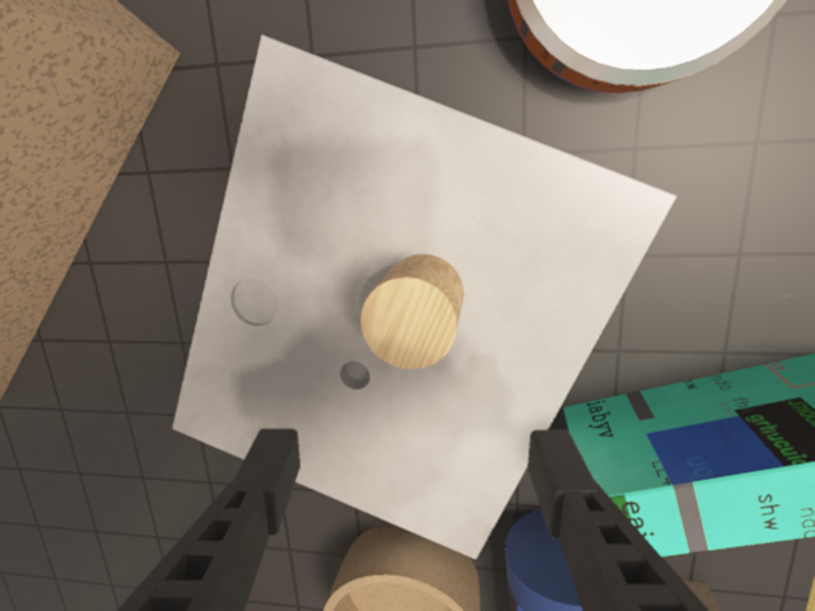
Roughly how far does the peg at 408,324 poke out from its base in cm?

3.8 cm.

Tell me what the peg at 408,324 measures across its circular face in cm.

3.3 cm.

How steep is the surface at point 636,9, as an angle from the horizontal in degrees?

0 degrees.

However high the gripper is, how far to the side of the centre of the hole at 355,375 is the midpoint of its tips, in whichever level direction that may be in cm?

4.4 cm.

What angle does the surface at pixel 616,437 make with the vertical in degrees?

0 degrees.

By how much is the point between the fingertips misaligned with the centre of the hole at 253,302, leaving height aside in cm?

8.4 cm.

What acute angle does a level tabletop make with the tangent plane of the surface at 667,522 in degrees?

0 degrees.

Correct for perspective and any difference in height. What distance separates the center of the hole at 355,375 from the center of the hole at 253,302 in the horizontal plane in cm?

5.4 cm.

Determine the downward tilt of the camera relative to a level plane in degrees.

70 degrees.

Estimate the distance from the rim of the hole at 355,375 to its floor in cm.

0.9 cm.

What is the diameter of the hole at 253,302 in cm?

2.2 cm.

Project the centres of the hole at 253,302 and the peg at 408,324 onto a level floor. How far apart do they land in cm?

7.5 cm.

